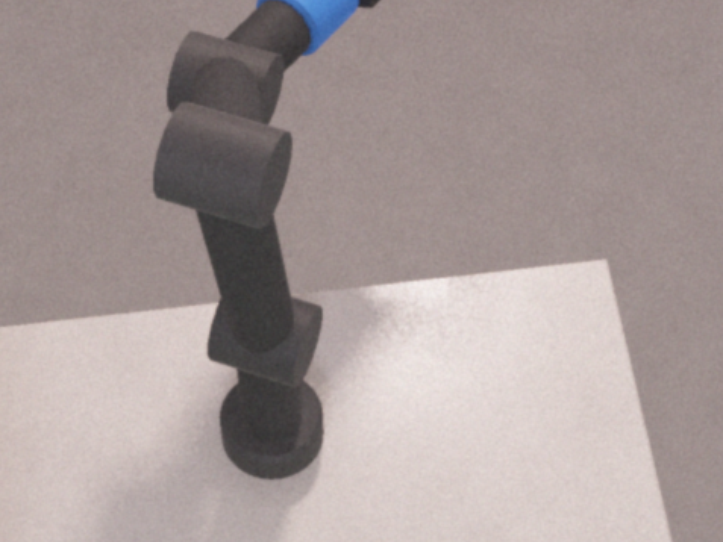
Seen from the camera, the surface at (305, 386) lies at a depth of 158 cm.
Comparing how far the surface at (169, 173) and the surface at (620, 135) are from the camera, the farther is the surface at (620, 135).
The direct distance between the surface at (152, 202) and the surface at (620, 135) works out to 61 cm.
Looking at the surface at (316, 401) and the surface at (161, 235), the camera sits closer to the surface at (316, 401).
